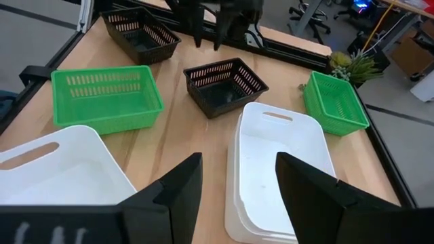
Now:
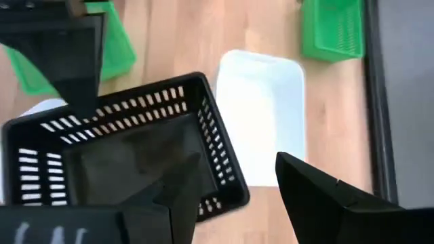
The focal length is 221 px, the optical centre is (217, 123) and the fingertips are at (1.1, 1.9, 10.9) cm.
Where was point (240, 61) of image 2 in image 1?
[259, 114]
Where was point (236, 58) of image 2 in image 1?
[256, 110]
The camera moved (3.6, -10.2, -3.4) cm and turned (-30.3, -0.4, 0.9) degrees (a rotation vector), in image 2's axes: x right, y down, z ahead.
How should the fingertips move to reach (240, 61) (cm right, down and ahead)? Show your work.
In image 1: (259, 114)
Lens distortion: small
Corrected for the turn = (259, 114) rotated by (30.3, 0.4, -0.9) degrees = (267, -20)
Disparity in y = -20 - 61 = -81 px
Pixels from centre = -20 - 123 = -143 px
Depth = (focal length * move down - pixels from centre * move ahead) / disparity = (221 * (-10.2) - (-143) * (-3.4)) / (-81) = (-2254.2 - 486.2) / (-81) = -2740.4 / (-81) = 33.8 cm
Right of the camera = (x - centre x) * depth / focal length = (240 - 217) * 33.8 / 221 = 3.5 cm
Down from the camera = (y - centre y) * depth / focal length = (61 - 123) * 33.8 / 221 = -9.5 cm
Offset = (right, down, depth) - fingertips = (3.5, -9.5, 33.8) - (1.1, 1.9, 10.9) = (2.4, -11.4, 22.9) cm
Is that point where the fingertips would close? no
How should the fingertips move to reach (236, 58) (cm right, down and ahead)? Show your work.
In image 1: (256, 110)
Lens distortion: small
Corrected for the turn = (256, 110) rotated by (30.3, 0.4, -0.9) degrees = (264, -25)
Disparity in y = -25 - 58 = -83 px
Pixels from centre = -25 - 123 = -148 px
Depth = (focal length * move down - pixels from centre * move ahead) / disparity = (221 * (-10.2) - (-148) * (-3.4)) / (-83) = (-2254.2 - 503.2) / (-83) = -2757.4 / (-83) = 33.2 cm
Right of the camera = (x - centre x) * depth / focal length = (236 - 217) * 33.2 / 221 = 2.9 cm
Down from the camera = (y - centre y) * depth / focal length = (58 - 123) * 33.2 / 221 = -9.8 cm
Offset = (right, down, depth) - fingertips = (2.9, -9.8, 33.2) - (1.1, 1.9, 10.9) = (1.8, -11.7, 22.3) cm
Is that point where the fingertips would close? no
